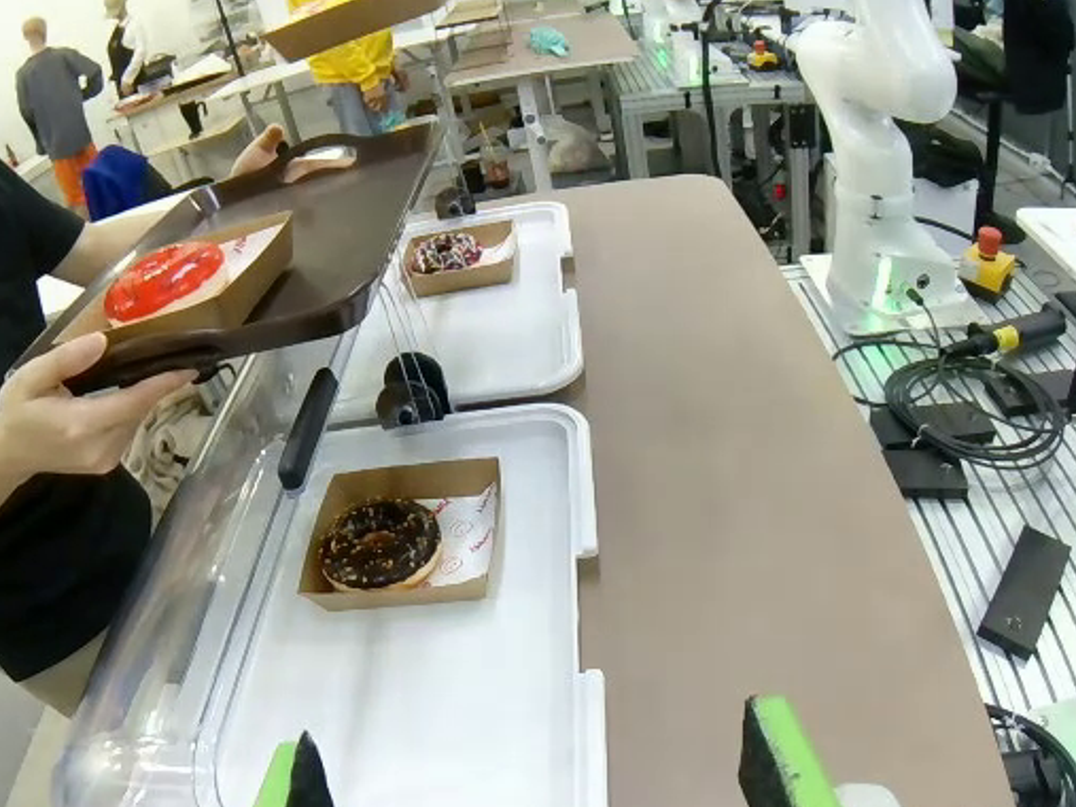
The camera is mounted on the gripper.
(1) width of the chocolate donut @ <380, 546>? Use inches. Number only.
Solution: 3.6
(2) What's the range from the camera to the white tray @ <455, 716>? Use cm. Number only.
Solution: 47.7
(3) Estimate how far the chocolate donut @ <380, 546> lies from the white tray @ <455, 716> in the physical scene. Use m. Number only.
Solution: 0.149
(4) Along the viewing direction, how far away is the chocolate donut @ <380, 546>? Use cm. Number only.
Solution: 56.8
